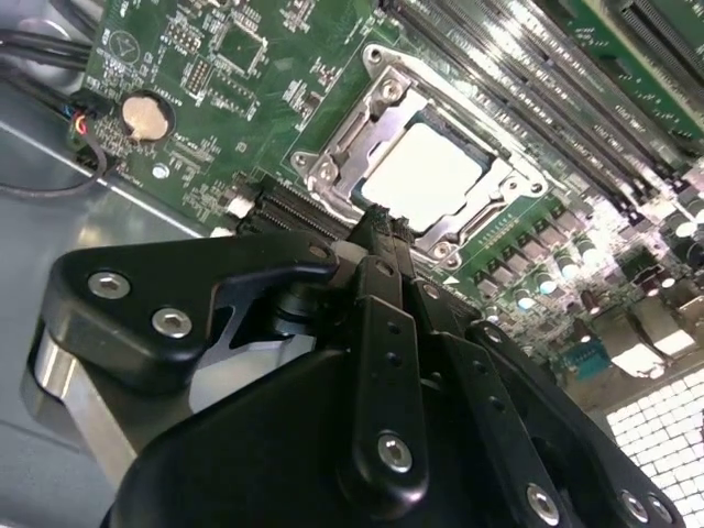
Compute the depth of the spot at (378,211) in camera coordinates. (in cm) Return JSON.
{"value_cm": 15.5}
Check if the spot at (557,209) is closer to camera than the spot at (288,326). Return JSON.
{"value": false}
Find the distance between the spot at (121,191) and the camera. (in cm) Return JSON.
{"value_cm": 21.2}
